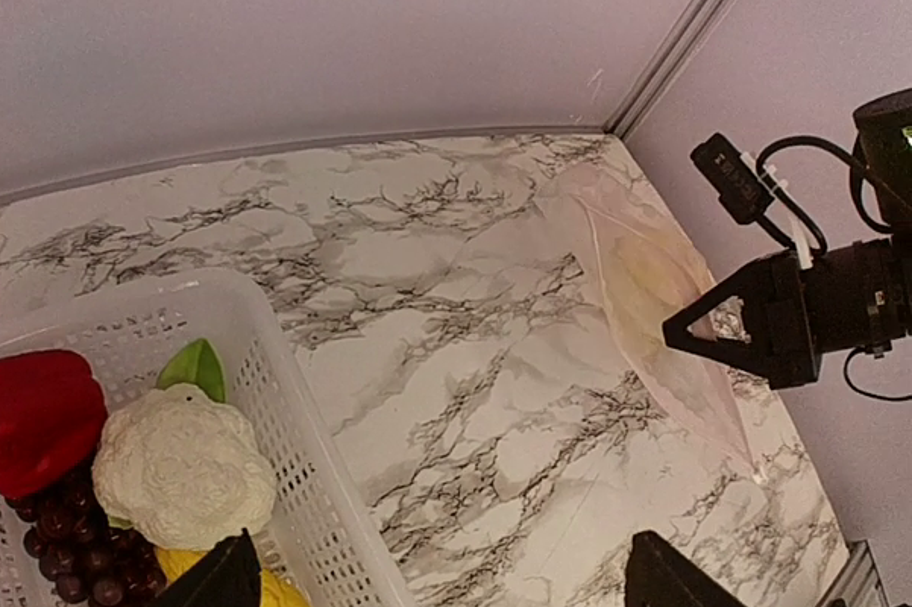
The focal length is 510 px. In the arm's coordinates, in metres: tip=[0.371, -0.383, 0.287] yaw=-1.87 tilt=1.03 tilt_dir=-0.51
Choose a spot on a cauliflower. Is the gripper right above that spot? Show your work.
Cauliflower: pixel (181, 471)
Where the gripper would land: (320, 578)
Error right in the image ≈ -0.086 m
Error up in the image ≈ 0.049 m
Image right, in the arm's axes = (cos(yaw), sin(yaw)) = (cos(-1.87), sin(-1.87)) = (-0.295, -0.956)
Image up, in the arm's axes = (-sin(yaw), cos(yaw)) = (0.956, -0.295)
Move = error right × image right + error up × image up = -0.086 × (-0.295, -0.956) + 0.049 × (0.956, -0.295) = (0.072, 0.068) m
New position = tip + move = (0.371, -0.383) + (0.072, 0.068) = (0.443, -0.315) m
Length of the move = √(0.072² + 0.068²) = 0.099 m
Lined up (within 0.02 m)? 0.099 ≥ 0.02, so no
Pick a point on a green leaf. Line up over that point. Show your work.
Green leaf: pixel (194, 366)
Where the gripper would land: (320, 578)
Error right in the image ≈ -0.097 m
Error up in the image ≈ 0.127 m
Image right, in the arm's axes = (cos(yaw), sin(yaw)) = (cos(-1.87), sin(-1.87)) = (-0.295, -0.956)
Image up, in the arm's axes = (-sin(yaw), cos(yaw)) = (0.956, -0.295)
Move = error right × image right + error up × image up = -0.097 × (-0.295, -0.956) + 0.127 × (0.956, -0.295) = (0.150, 0.055) m
New position = tip + move = (0.371, -0.383) + (0.150, 0.055) = (0.521, -0.328) m
Length of the move = √(0.150² + 0.055²) = 0.160 m
Lined up before moving (within 0.02 m)? 0.160 ≥ 0.02, so no
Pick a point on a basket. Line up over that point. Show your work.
Basket: pixel (131, 327)
Where the gripper would land: (320, 578)
Error right in the image ≈ -0.137 m
Error up in the image ≈ 0.132 m
Image right, in the arm's axes = (cos(yaw), sin(yaw)) = (cos(-1.87), sin(-1.87)) = (-0.295, -0.956)
Image up, in the arm's axes = (-sin(yaw), cos(yaw)) = (0.956, -0.295)
Move = error right × image right + error up × image up = -0.137 × (-0.295, -0.956) + 0.132 × (0.956, -0.295) = (0.167, 0.092) m
New position = tip + move = (0.371, -0.383) + (0.167, 0.092) = (0.538, -0.291) m
Length of the move = √(0.167² + 0.092²) = 0.191 m
Lined up before moving (within 0.02 m)? 0.191 ≥ 0.02, so no
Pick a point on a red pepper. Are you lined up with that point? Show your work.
Red pepper: pixel (37, 407)
Where the gripper would land: (320, 578)
Error right in the image ≈ -0.173 m
Error up in the image ≈ 0.063 m
Image right, in the arm's axes = (cos(yaw), sin(yaw)) = (cos(-1.87), sin(-1.87)) = (-0.295, -0.956)
Image up, in the arm's axes = (-sin(yaw), cos(yaw)) = (0.956, -0.295)
Move = error right × image right + error up × image up = -0.173 × (-0.295, -0.956) + 0.063 × (0.956, -0.295) = (0.111, 0.147) m
New position = tip + move = (0.371, -0.383) + (0.111, 0.147) = (0.482, -0.236) m
Length of the move = √(0.111² + 0.147²) = 0.184 m
Lined up (within 0.02 m)? 0.184 ≥ 0.02, so no
